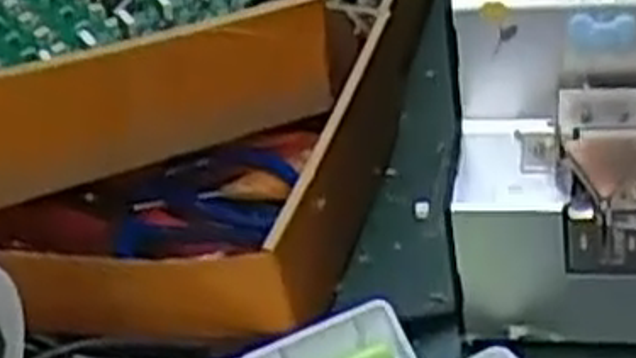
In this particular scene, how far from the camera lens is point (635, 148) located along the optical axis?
464 mm

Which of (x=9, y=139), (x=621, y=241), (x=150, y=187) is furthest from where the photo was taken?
(x=150, y=187)

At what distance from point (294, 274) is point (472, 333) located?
12.0cm

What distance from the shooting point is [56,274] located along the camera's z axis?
0.52 m

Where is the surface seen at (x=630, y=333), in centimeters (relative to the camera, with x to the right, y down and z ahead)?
(13.2, 6.5, 50.0)

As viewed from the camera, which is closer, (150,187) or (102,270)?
(102,270)

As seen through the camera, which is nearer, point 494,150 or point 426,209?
point 494,150

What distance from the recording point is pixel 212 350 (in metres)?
0.51

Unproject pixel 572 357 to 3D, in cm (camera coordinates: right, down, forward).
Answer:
(11.0, 7.7, 51.4)

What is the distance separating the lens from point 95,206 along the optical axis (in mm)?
600

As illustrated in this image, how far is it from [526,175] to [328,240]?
162 mm

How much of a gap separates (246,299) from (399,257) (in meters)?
0.10

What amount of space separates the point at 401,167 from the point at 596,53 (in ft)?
0.55

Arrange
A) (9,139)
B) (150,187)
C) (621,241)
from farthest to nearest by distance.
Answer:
1. (150,187)
2. (9,139)
3. (621,241)

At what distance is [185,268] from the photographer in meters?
0.50

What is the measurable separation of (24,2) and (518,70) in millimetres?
262

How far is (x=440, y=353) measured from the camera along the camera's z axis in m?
0.53

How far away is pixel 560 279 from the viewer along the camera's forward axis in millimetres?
490

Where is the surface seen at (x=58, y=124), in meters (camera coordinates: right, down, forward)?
(-0.113, -0.024, 0.532)

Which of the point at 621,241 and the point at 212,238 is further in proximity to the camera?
the point at 212,238

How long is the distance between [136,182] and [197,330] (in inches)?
3.93

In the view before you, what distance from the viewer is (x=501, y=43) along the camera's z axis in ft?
1.60

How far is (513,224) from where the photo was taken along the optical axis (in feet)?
1.56
